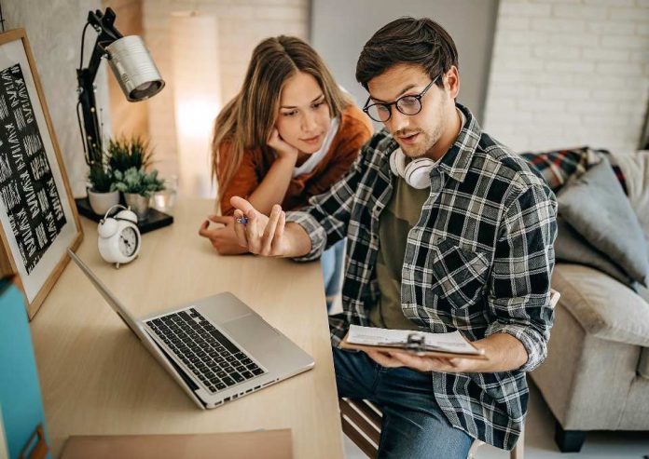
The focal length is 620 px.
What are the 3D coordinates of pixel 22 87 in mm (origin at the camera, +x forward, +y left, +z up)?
(1358, 657, 311)

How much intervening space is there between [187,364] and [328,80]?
957mm

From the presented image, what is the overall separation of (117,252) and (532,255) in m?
0.90

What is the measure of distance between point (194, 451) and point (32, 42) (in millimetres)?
1201

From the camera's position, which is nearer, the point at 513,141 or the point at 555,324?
the point at 555,324

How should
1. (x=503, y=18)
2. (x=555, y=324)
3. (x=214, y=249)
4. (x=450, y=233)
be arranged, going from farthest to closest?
(x=503, y=18) > (x=555, y=324) > (x=214, y=249) > (x=450, y=233)

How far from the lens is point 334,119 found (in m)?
1.83

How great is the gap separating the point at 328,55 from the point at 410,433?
256cm

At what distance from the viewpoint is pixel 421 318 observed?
4.51 feet

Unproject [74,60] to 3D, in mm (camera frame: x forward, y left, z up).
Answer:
(1968, 790, 533)

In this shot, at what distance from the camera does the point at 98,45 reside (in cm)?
152

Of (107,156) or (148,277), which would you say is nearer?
(148,277)

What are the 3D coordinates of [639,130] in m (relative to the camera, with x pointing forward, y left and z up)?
(3.62, -1.83, 0.57)

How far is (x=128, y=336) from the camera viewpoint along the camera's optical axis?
119 cm

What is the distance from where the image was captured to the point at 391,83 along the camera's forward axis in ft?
4.25

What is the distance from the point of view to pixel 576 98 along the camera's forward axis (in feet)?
11.6

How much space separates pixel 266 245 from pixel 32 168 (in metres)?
0.53

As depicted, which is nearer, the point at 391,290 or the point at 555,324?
the point at 391,290

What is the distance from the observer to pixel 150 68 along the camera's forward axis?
148 centimetres

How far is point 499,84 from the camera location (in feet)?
11.5

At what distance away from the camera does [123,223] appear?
1.44 metres

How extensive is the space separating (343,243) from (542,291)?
1.28m

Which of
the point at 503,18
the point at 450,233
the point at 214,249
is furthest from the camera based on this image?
the point at 503,18
